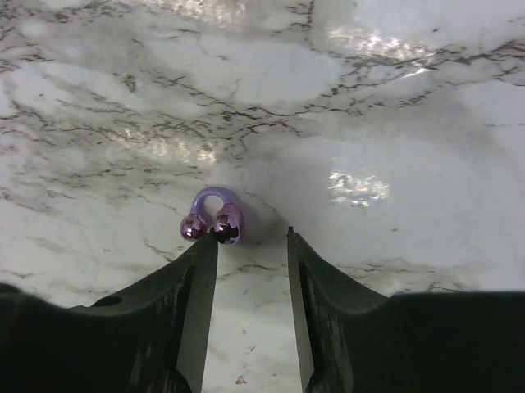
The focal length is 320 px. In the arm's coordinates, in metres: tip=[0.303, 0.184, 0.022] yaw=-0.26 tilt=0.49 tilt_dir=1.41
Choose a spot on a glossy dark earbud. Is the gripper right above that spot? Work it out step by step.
Glossy dark earbud: pixel (226, 229)
Where the gripper would land: (253, 232)
Error right in the image ≈ -0.010 m
Error up in the image ≈ 0.009 m
Image right, in the arm's axes = (cos(yaw), sin(yaw)) = (cos(-0.26), sin(-0.26)) = (0.966, -0.257)
Image up, in the arm's axes = (-sin(yaw), cos(yaw)) = (0.257, 0.966)
Move = error right * image right + error up * image up = -0.010 * (0.966, -0.257) + 0.009 * (0.257, 0.966) = (-0.007, 0.011) m
Target = tip + move = (0.303, 0.184) + (-0.007, 0.011) = (0.296, 0.195) m
Length of the move = sqrt((-0.007)^2 + 0.011^2) = 0.013 m
Lined up (within 0.02 m)? 0.013 < 0.02, so yes
